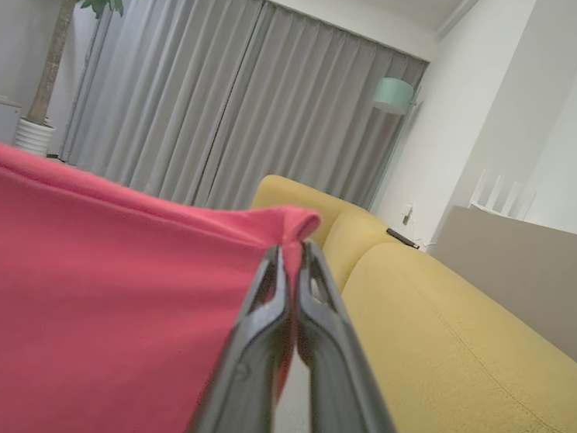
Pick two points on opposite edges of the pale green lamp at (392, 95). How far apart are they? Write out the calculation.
True size: about 29.0 cm
Opposite edges: (377, 89), (413, 104)
Size in pixels = sqrt((413 - 377)^2 + (104 - 89)^2) = 39 px
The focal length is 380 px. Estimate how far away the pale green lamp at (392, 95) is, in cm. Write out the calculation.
Distance from the camera = focal length * true size / size in pixels = 380 * 29.0 / 39 = 282.6 cm
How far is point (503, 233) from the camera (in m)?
1.120
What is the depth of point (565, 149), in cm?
139.2
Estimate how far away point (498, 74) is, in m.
1.600
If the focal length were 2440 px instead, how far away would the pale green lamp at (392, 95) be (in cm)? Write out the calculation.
Distance from the camera = focal length * true size / size in pixels = 2440 * 29.0 / 39 = 1814.4 cm
